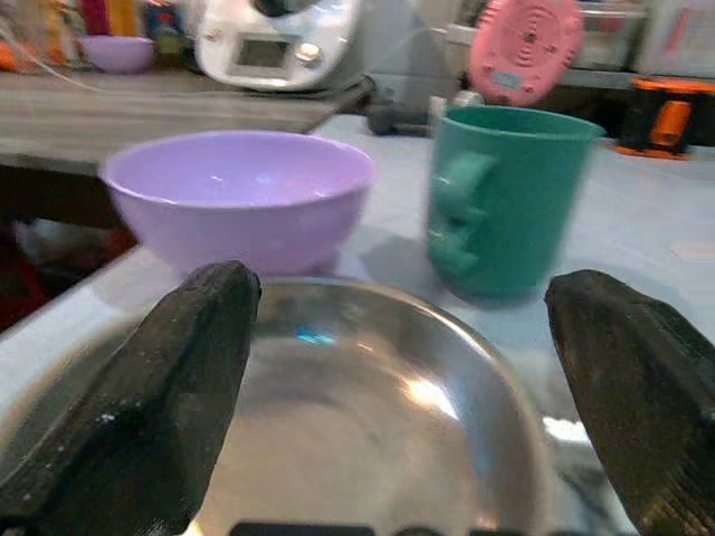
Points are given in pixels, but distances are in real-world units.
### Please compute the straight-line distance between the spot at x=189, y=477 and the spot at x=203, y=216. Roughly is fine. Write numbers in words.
One hundred twenty-one millimetres.

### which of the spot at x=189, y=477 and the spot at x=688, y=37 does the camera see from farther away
The spot at x=688, y=37.

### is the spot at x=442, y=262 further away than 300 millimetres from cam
Nope.

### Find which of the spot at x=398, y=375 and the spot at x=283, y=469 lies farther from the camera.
The spot at x=398, y=375.

